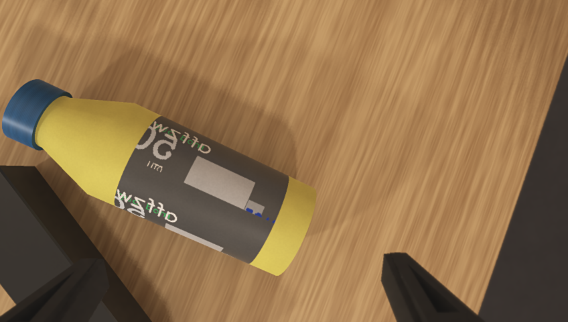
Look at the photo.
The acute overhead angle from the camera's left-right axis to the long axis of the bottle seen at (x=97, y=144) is 25°.
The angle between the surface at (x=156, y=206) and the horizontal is 36°.
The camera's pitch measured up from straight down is 9°.
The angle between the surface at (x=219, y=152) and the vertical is 36°.
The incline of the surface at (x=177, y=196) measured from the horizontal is 13°.
